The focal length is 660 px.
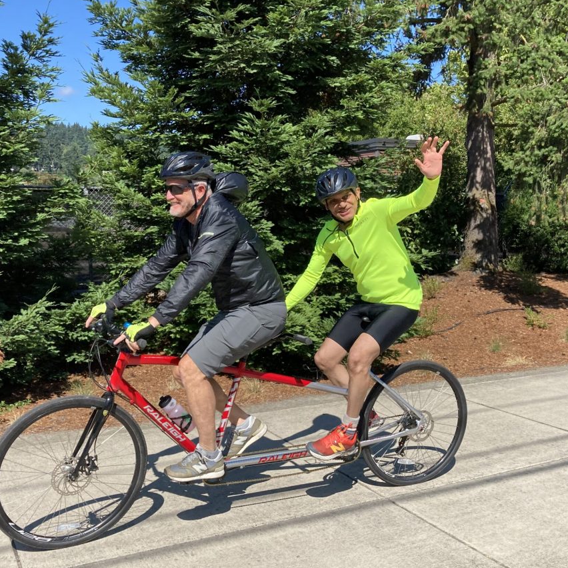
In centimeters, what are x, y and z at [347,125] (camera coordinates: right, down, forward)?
(69, -173, 713)

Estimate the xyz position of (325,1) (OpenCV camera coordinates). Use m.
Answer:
(0.42, -2.90, 6.68)

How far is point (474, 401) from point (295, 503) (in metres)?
2.89

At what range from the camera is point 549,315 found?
34.1ft

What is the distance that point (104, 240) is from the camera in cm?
686

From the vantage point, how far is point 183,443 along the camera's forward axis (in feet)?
12.7

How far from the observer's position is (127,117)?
674 cm

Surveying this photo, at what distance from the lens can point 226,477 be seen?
453 cm

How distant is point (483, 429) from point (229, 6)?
477cm

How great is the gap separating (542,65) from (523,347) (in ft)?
12.6

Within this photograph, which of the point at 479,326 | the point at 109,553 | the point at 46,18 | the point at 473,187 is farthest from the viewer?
the point at 473,187

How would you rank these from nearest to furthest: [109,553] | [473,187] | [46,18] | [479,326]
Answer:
[109,553]
[46,18]
[479,326]
[473,187]

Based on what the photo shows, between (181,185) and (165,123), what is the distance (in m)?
3.44

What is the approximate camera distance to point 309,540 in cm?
369

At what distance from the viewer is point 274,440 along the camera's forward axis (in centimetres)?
529

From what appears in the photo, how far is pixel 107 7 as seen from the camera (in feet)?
22.3

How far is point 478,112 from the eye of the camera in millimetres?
11065

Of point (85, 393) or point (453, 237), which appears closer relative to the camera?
point (85, 393)

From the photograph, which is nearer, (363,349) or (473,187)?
(363,349)

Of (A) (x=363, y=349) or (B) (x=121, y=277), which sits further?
(B) (x=121, y=277)

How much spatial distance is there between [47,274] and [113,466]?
10.6 ft

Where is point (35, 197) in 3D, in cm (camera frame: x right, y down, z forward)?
(-238, -83, 630)

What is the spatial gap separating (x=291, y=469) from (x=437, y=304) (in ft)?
21.8
